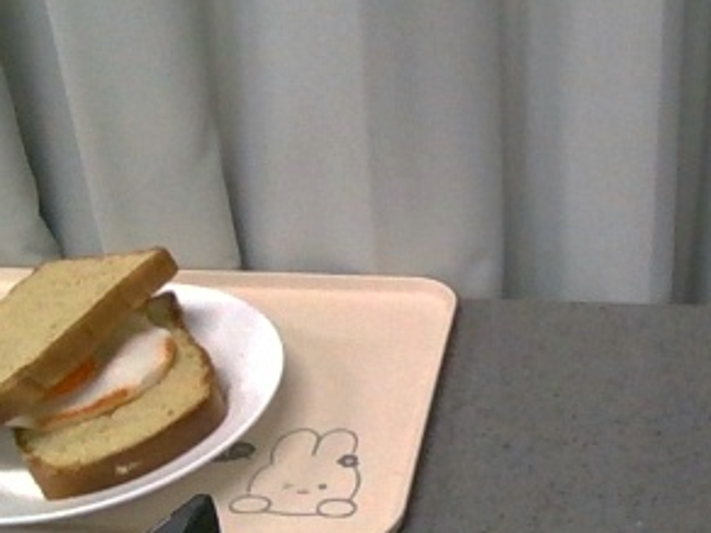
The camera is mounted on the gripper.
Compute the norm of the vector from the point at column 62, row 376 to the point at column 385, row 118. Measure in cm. ~25.1 cm
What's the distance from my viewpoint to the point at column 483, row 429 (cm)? ~56.8 cm
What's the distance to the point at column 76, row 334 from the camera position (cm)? ~54.7 cm
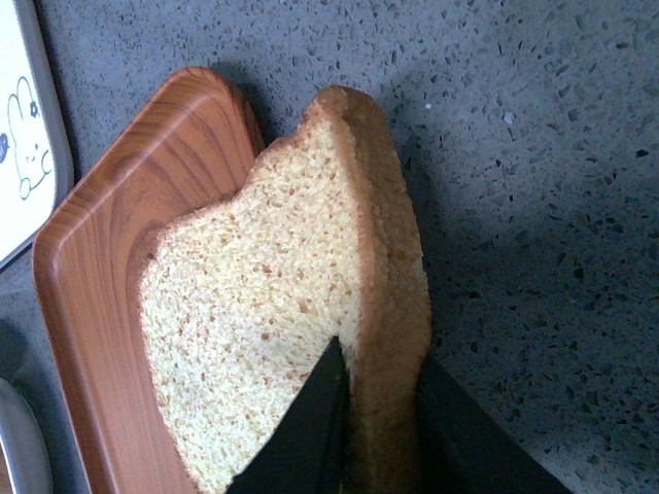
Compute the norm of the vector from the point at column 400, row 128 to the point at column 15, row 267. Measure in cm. ~33.2 cm
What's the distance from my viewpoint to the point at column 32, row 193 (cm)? ~27.1 cm
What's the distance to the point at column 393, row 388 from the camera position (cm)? ~7.7 cm
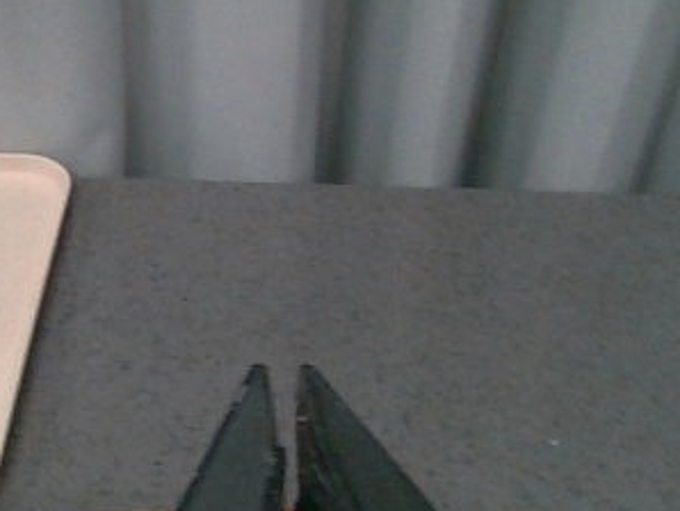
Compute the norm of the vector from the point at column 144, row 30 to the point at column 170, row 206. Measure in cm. ~10.9 cm
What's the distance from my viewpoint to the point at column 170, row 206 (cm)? ~55.7 cm
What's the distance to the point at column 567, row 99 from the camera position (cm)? ~58.2 cm
